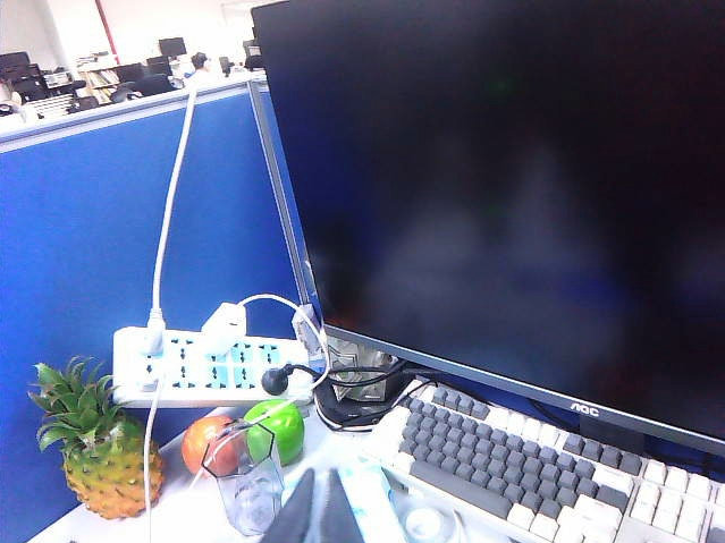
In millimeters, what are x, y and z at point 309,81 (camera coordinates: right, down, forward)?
(-48, -171, 463)

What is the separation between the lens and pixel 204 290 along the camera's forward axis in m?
0.752

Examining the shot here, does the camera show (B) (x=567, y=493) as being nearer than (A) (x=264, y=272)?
Yes

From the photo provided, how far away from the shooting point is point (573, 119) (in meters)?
0.334

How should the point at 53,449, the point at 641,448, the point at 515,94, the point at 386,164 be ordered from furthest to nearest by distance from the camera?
the point at 53,449, the point at 641,448, the point at 386,164, the point at 515,94

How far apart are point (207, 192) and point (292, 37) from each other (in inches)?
12.87

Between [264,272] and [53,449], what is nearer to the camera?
[53,449]

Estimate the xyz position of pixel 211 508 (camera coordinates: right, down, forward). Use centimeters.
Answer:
(-18.5, 29.0, 63.8)

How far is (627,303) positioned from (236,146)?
0.566m

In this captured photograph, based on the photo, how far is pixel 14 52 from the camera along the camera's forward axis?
17.714ft

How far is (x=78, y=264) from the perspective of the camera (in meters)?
0.611

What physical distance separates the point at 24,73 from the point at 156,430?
6.122 metres

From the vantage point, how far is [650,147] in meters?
0.314

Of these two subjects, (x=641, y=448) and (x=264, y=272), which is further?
(x=264, y=272)

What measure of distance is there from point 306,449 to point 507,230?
1.450 feet

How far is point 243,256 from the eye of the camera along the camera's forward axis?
2.603 ft

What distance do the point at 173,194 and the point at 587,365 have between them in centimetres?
53.1

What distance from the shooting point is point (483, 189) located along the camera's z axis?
1.317 feet

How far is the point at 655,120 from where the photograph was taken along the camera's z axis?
305 millimetres

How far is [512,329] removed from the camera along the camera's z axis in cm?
45.3

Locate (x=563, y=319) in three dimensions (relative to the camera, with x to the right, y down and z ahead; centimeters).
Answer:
(16.2, 3.8, 41.5)

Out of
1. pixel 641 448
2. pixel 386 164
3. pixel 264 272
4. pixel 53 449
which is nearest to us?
pixel 386 164

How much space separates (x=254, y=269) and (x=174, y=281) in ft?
0.451
